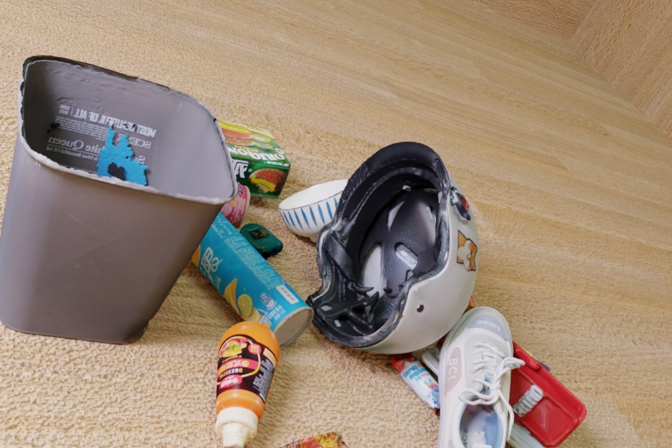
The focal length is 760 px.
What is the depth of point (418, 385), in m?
0.939
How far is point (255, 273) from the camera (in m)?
0.880
